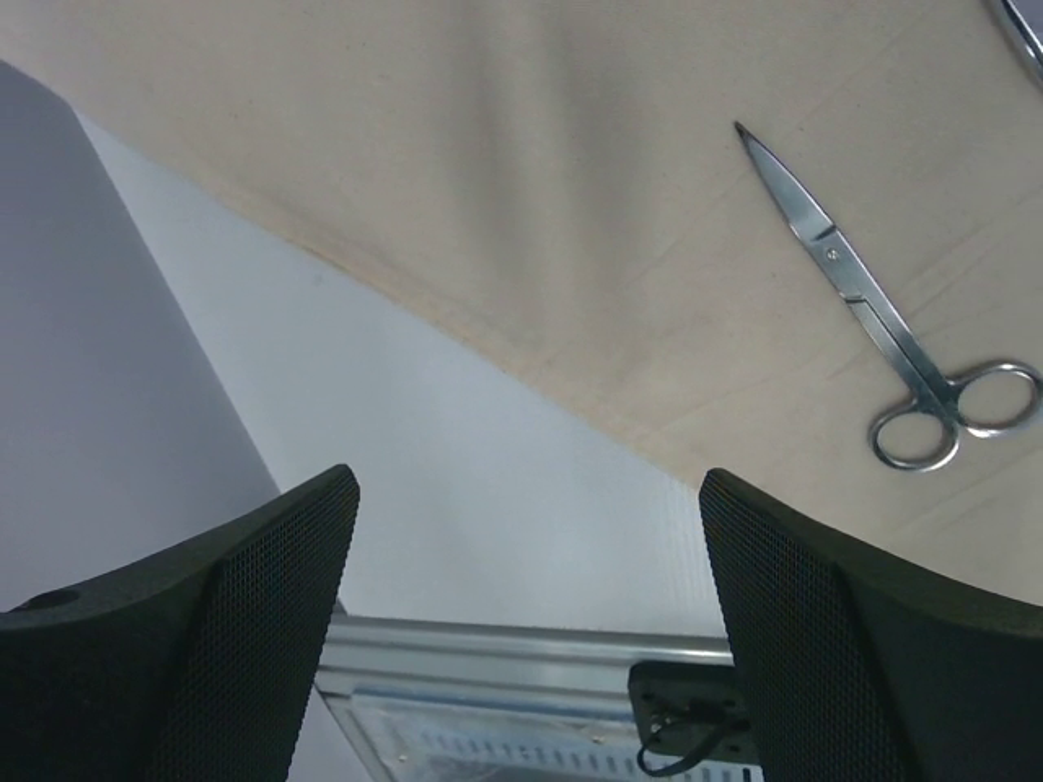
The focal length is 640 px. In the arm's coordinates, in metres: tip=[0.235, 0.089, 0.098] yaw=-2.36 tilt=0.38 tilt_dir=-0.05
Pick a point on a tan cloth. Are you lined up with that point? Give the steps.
Tan cloth: at (523, 166)
Going straight down, the gripper lands at: (596, 320)
Offset right in the image ≈ -0.025 m
Offset up in the image ≈ 0.050 m
Image right, in the arm's axes = (cos(yaw), sin(yaw)) = (cos(-2.36), sin(-2.36)) = (-0.710, -0.704)
Image up, in the arm's axes = (-sin(yaw), cos(yaw)) = (0.704, -0.710)
Move = offset right · image right + offset up · image up = -0.025 · (-0.710, -0.704) + 0.050 · (0.704, -0.710) = (0.053, -0.018) m
New position = tip + move = (0.235, 0.089) + (0.053, -0.018) = (0.288, 0.071) m
Distance to move = √(0.053² + (-0.018)²) = 0.056 m
Lined up (within 0.02 m)? 0.056 ≥ 0.02, so no
